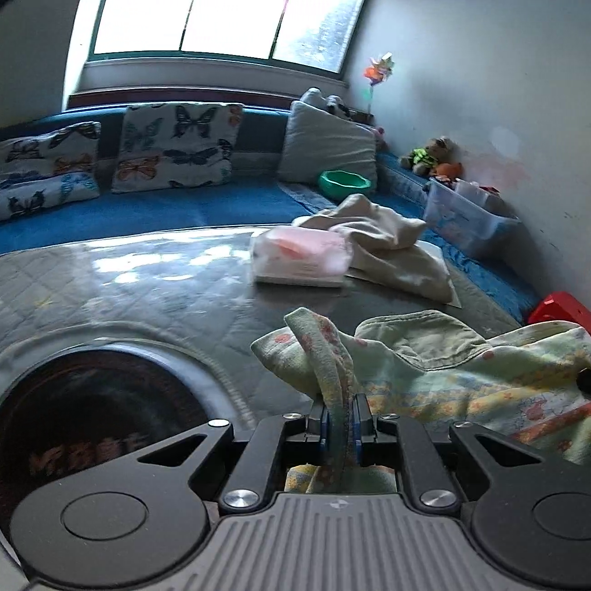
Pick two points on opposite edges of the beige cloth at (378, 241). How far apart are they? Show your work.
Real size ≈ 23.4 cm
Endpoints: (314, 214), (447, 271)
Apparent size = sqrt((447 - 314)^2 + (271 - 214)^2) = 145 px
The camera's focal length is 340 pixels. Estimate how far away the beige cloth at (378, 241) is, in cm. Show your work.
Distance from the camera = focal length * real size / apparent size = 340 * 23.4 / 145 = 54.9 cm
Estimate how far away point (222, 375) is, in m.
0.30
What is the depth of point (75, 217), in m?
0.99
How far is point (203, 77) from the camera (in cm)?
173.7
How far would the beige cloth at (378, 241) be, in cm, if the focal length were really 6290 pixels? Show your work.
Distance from the camera = focal length * real size / apparent size = 6290 * 23.4 / 145 = 1015.1 cm
